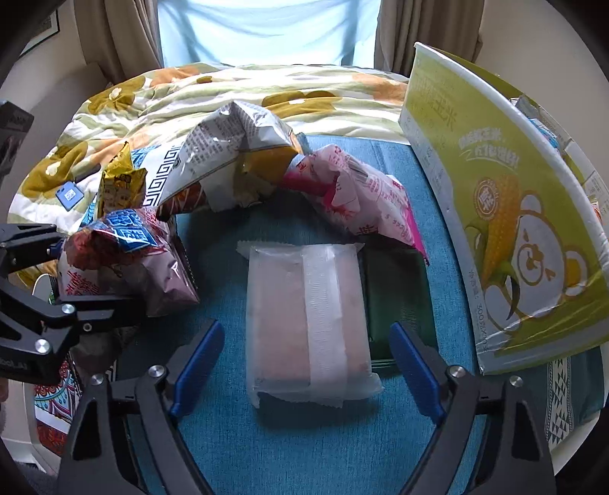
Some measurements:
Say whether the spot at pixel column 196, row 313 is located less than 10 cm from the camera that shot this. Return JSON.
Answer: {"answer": false}
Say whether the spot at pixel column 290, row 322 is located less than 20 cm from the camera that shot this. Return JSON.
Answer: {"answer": true}
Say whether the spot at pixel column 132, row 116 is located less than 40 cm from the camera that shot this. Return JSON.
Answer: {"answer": false}
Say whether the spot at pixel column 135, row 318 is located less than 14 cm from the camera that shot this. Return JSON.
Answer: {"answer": true}
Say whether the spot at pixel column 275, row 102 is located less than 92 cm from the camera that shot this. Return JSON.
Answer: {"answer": true}
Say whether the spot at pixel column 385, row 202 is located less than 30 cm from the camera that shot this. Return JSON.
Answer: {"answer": true}
